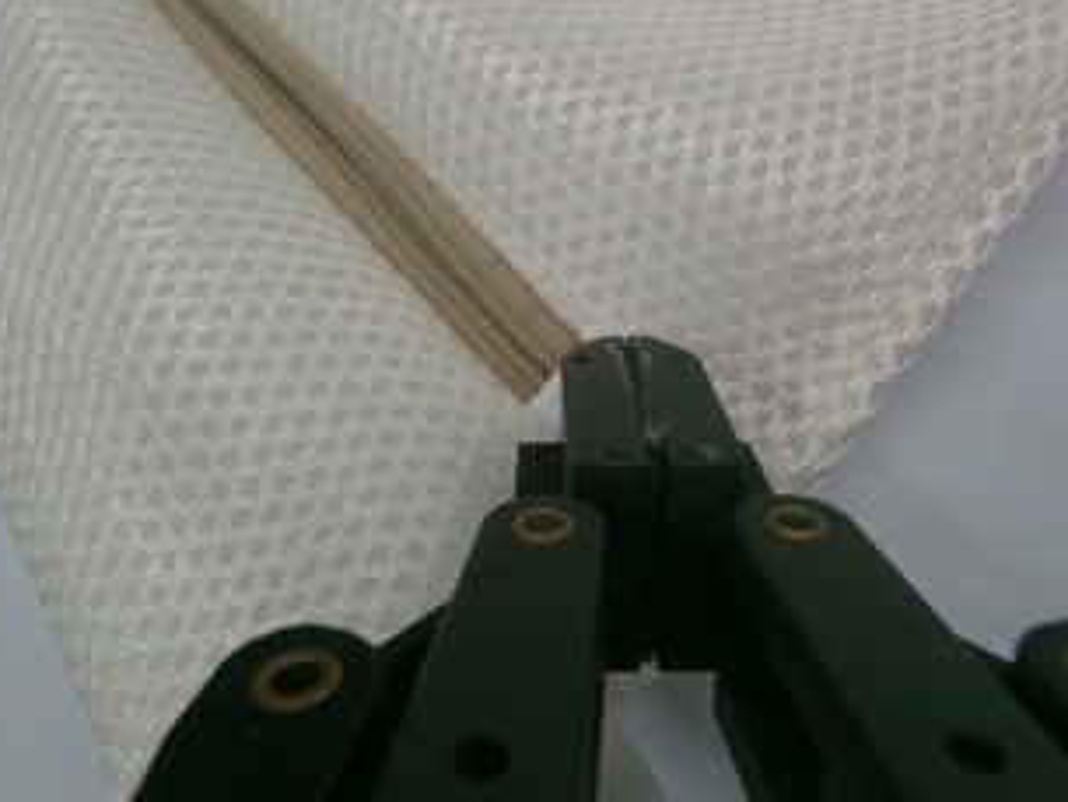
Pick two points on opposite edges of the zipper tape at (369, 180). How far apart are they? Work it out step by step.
Real span ≈ 1.5 cm
Edge pixels: (323, 184), (384, 126)
Span in the image = √((384 - 323)² + (184 - 126)²) = 84 px
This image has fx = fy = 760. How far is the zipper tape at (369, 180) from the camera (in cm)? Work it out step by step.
Distance from the camera = focal length · real span / span in the image = 760 · 1.5 / 84 = 13.6 cm
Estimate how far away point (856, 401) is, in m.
0.093
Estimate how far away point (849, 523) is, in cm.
7.0
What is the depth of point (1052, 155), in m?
0.098
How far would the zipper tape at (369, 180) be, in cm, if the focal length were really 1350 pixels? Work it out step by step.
Distance from the camera = focal length · real span / span in the image = 1350 · 1.5 / 84 = 24.1 cm
